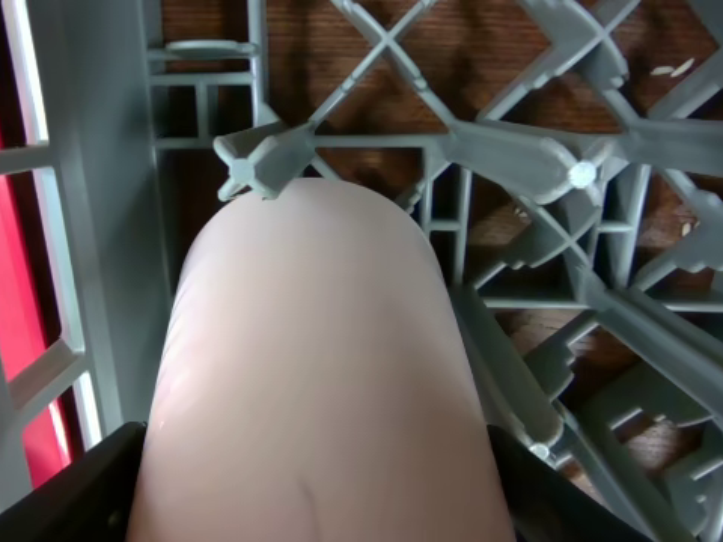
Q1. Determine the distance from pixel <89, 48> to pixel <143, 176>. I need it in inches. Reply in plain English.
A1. Approximately 1.5 in.

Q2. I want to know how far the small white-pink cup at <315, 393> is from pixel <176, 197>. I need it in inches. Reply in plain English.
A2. Close to 4.5 in.

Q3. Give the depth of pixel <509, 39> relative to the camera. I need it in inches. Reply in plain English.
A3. 6.0 in from the camera.

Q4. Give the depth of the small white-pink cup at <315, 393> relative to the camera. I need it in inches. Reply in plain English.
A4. I'd estimate 2.8 in.

